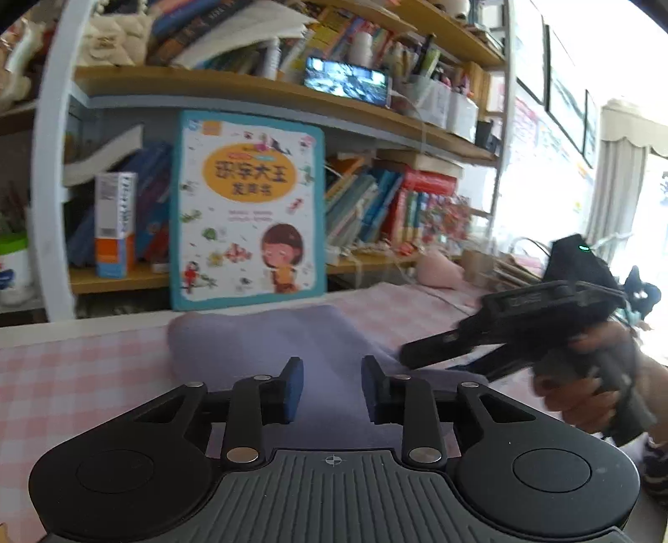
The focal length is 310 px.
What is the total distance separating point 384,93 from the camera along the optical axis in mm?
469

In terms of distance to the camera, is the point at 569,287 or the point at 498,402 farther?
the point at 569,287

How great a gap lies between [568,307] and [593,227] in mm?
3503

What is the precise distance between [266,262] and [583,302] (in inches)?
15.62

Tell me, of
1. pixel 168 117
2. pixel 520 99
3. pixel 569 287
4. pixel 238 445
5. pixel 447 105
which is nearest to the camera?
pixel 238 445

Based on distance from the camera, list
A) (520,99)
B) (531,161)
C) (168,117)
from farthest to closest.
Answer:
(531,161) → (520,99) → (168,117)

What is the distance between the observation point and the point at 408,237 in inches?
27.61

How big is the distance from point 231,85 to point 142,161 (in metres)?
0.173

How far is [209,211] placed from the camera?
0.395m

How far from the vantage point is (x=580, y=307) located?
15.4 centimetres

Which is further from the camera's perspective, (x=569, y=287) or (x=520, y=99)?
(x=520, y=99)

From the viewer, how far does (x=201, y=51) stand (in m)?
0.273

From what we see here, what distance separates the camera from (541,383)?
19.0 centimetres

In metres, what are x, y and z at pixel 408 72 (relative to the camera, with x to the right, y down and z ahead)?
(0.142, -0.418, 0.488)

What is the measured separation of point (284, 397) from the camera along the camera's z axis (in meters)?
0.098

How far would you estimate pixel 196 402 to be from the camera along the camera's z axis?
79 mm

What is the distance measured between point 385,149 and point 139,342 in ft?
2.202

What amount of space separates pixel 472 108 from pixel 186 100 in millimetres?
582

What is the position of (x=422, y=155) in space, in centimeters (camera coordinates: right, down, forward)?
(19.9, -30.3, 65.0)

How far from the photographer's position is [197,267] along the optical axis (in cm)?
39.4

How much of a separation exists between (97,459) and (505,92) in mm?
952

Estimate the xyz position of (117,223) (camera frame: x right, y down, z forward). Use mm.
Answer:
(-282, -85, 329)

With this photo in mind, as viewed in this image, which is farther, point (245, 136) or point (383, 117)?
point (383, 117)
